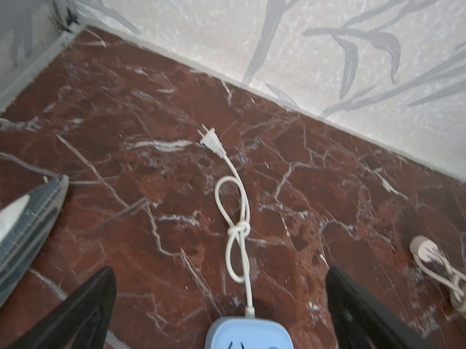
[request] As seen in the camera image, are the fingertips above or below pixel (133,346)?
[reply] Above.
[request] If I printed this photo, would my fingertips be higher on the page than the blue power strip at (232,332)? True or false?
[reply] True.
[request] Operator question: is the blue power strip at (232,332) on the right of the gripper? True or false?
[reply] True.
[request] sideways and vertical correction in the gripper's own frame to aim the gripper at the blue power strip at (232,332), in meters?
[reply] Right by 0.015 m, down by 0.170 m.
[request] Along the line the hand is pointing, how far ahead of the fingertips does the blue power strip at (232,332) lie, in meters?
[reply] Approx. 0.062 m.
